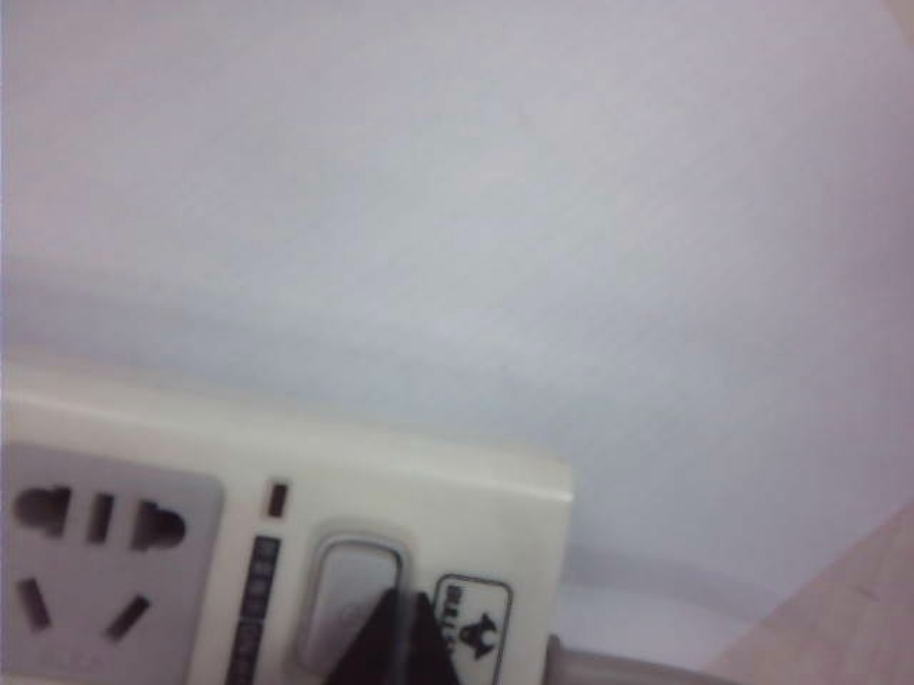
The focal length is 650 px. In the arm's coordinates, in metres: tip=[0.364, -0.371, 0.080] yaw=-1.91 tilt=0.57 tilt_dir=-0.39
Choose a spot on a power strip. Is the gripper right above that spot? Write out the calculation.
Power strip: at (197, 538)
Going straight down, the gripper lands at: (408, 585)
Gap right in the picture ~ -0.032 m
Gap up in the picture ~ 0.008 m
Picture right, in the arm's axes = (cos(yaw), sin(yaw)) = (cos(-1.91), sin(-1.91)) = (-0.333, -0.943)
Picture up, in the arm's axes = (-sin(yaw), cos(yaw)) = (0.943, -0.333)
Move = gap right * picture right + gap up * picture up = -0.032 * (-0.333, -0.943) + 0.008 * (0.943, -0.333) = (0.018, 0.028) m
Target = tip + move = (0.364, -0.371) + (0.018, 0.028) = (0.382, -0.343) m
Length of the move = sqrt(0.018**2 + 0.028**2) = 0.033 m
Lined up (within 0.02 m)? 0.033 >= 0.02, so no
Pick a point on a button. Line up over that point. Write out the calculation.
Button: at (360, 570)
Going straight down, the gripper lands at: (408, 585)
Gap right in the picture ~ -0.008 m
Gap up in the picture ~ 0.002 m
Picture right, in the arm's axes = (cos(yaw), sin(yaw)) = (cos(-1.91), sin(-1.91)) = (-0.333, -0.943)
Picture up, in the arm's axes = (-sin(yaw), cos(yaw)) = (0.943, -0.333)
Move = gap right * picture right + gap up * picture up = -0.008 * (-0.333, -0.943) + 0.002 * (0.943, -0.333) = (0.005, 0.007) m
Target = tip + move = (0.364, -0.371) + (0.005, 0.007) = (0.369, -0.364) m
Length of the move = sqrt(0.005**2 + 0.007**2) = 0.009 m
Already lined up (within 0.02 m)? 0.009 < 0.02, so yes
